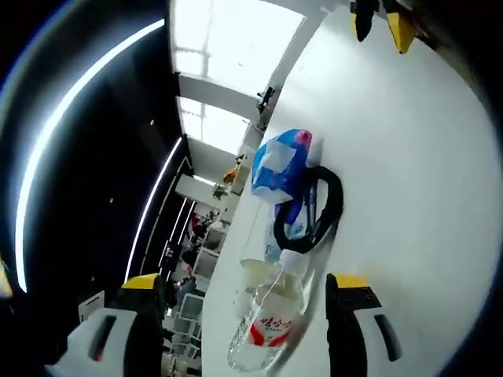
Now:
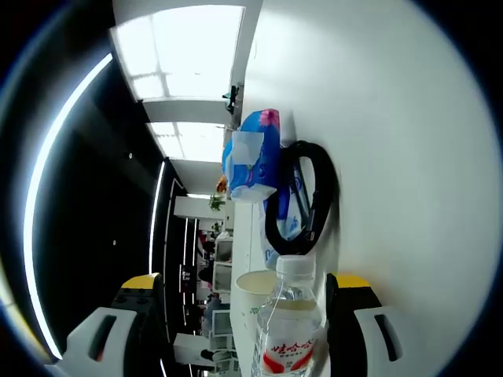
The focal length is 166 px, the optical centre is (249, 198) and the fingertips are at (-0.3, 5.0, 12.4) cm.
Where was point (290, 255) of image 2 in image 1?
[293, 251]
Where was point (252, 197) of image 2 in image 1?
[269, 198]
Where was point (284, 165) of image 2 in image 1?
[304, 181]
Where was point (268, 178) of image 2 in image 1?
[288, 187]
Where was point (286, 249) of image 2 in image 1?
[288, 247]
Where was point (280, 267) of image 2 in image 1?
[284, 257]
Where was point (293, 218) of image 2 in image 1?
[300, 224]
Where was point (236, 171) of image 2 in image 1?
[263, 173]
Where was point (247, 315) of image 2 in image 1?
[241, 292]
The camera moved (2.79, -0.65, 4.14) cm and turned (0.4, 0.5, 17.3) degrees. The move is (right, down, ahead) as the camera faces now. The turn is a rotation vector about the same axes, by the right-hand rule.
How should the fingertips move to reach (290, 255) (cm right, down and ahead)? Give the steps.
In image 1: (293, 251)
Lens distortion: too large to triangulate
Depth ≈ 13.5 cm
Right of the camera ≈ 3.6 cm
Down from the camera ≈ 5.0 cm
Offset = (right, down, depth) - fingertips = (3.6, 5.0, 13.5) - (-0.3, 5.0, 12.4) = (3.9, 0.0, 1.1) cm
Between the fingers? maybe
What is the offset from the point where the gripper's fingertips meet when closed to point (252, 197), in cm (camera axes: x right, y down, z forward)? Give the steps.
In image 1: (269, 198)
Lens distortion: small
Without the rotation = (269, 198) rotated by (-0.4, -0.5, -17.3) degrees = (267, 193)
Shift in x = 267 - 252 = 15 px
Pixels from centre = 267 - 249 = 18 px
Depth = (focal length × move right - pixels from centre × move ahead) / shift = (166 × 2.79 - 18 × 4.14) / 15 = (463.14 - 74.52) / 15 = 388.62 / 15 = 25.9 cm
Right of the camera = (x - centre x) × depth / focal length = (252 - 249) × 25.9 / 166 = 0.5 cm
Down from the camera = (y - centre y) × depth / focal length = (197 - 198) × 25.9 / 166 = -0.2 cm
Offset = (right, down, depth) - fingertips = (0.5, -0.2, 25.9) - (-0.3, 5.0, 12.4) = (0.8, -5.2, 13.5) cm
Between the fingers? no
